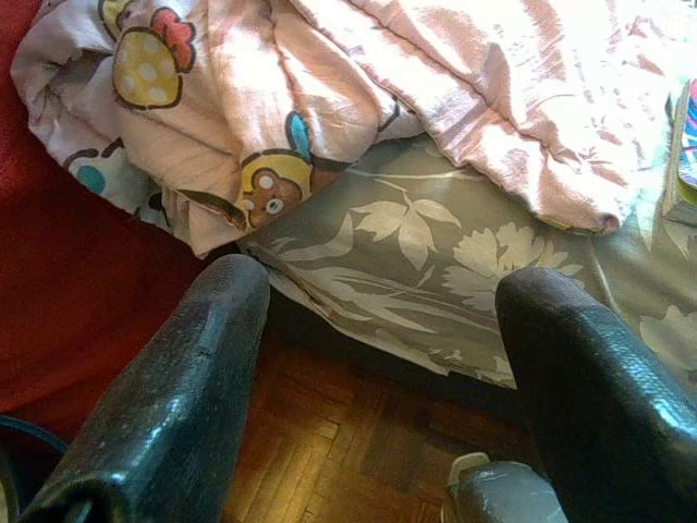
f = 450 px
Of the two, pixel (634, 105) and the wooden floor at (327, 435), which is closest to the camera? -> pixel (634, 105)
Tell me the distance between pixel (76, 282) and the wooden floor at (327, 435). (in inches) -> 15.8
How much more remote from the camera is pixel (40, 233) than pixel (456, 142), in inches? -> 3.6
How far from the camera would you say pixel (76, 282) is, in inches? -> 18.8
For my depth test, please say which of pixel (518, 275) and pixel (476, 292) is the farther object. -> pixel (476, 292)
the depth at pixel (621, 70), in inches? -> 14.4
